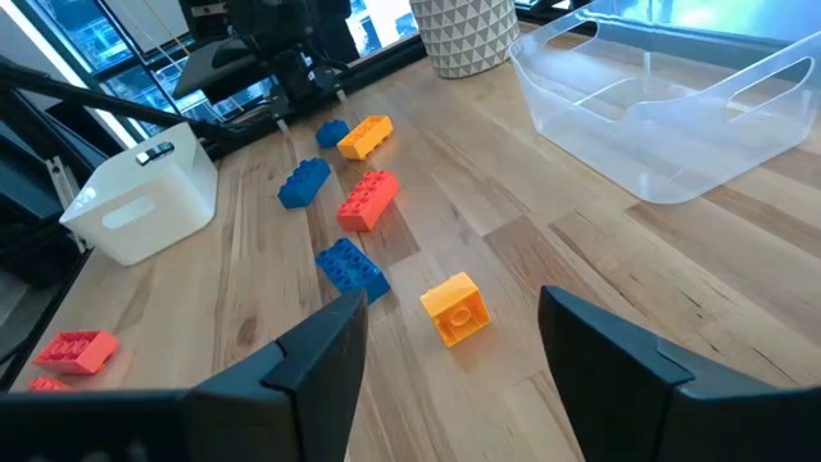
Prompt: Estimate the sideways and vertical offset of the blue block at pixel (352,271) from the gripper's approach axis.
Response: left 6.0 cm, down 8.2 cm

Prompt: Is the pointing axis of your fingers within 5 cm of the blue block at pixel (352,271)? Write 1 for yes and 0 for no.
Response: 0

